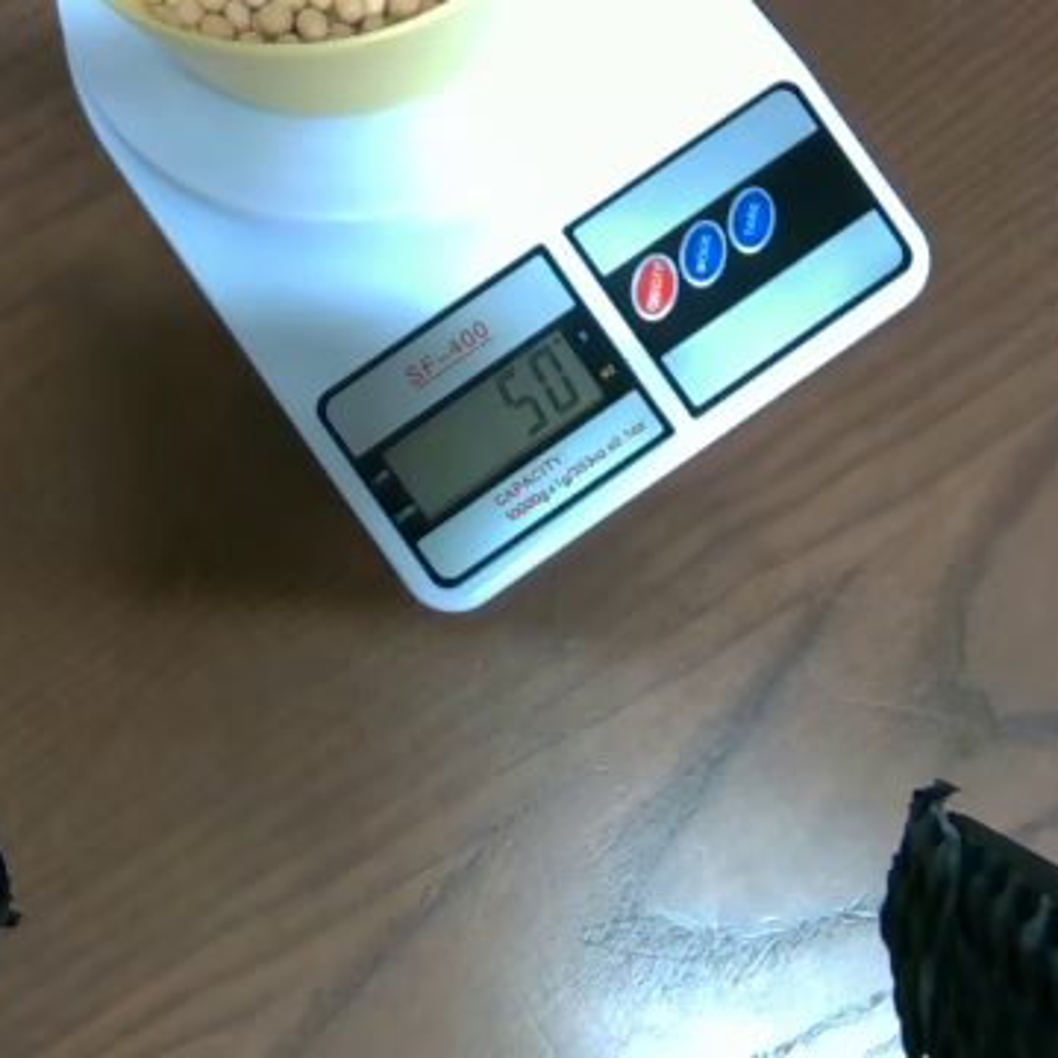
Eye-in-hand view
Question: If this picture were projected onto a screen, which side would the bowl seen at (x=357, y=74) be on for the audience in front: right or left?
Answer: left

Question: Suppose a fan blew on the bowl seen at (x=357, y=74) from the side that faces away from the centre of the picture. Which way would it get pushed, right or left?
Answer: right

